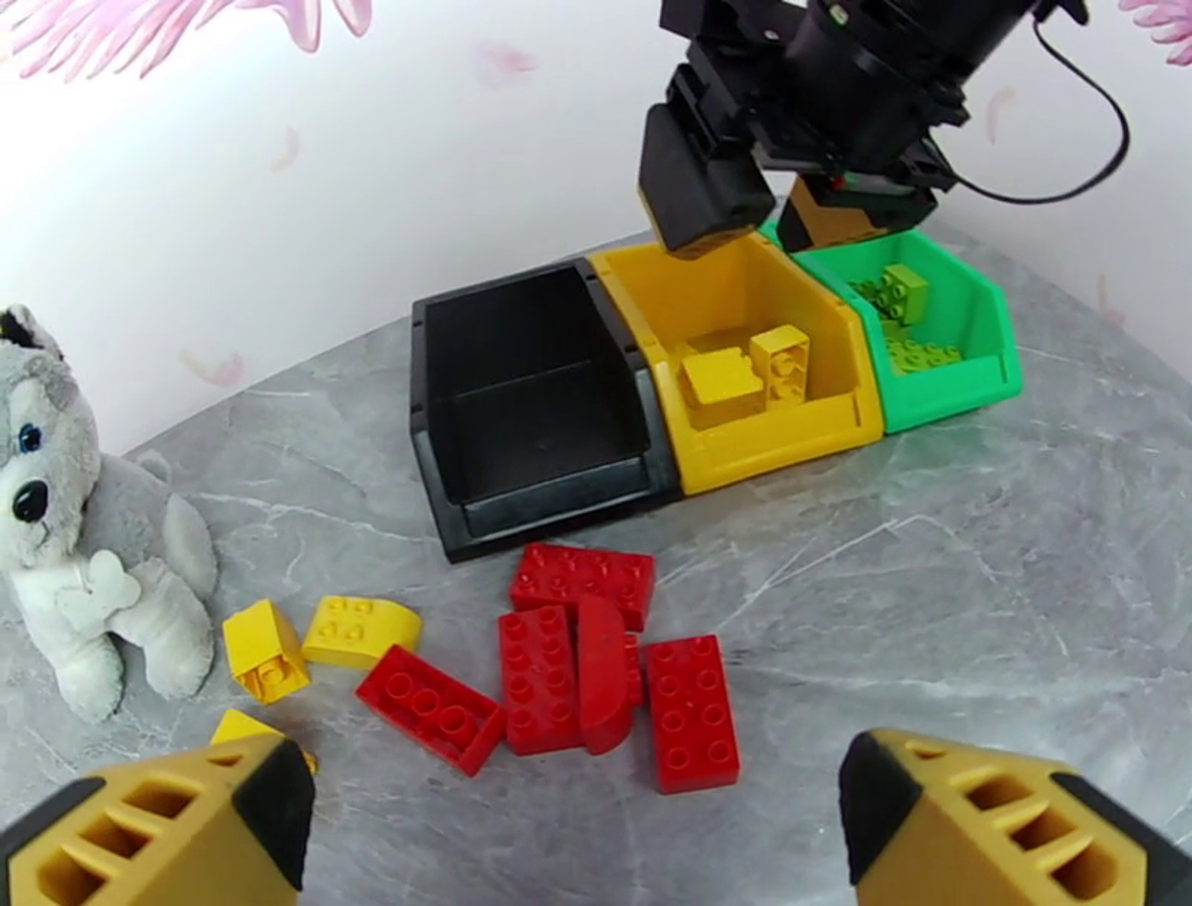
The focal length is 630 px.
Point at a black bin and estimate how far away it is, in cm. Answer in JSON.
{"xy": [540, 435], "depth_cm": 39.4}
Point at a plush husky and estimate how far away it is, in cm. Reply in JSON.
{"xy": [105, 552], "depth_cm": 24.4}
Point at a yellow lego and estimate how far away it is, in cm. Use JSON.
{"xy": [267, 662], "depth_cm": 26.5}
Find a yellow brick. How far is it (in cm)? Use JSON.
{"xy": [233, 718], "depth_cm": 24.1}
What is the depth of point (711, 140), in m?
0.187
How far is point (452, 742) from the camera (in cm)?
24.0
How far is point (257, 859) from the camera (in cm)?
6.8
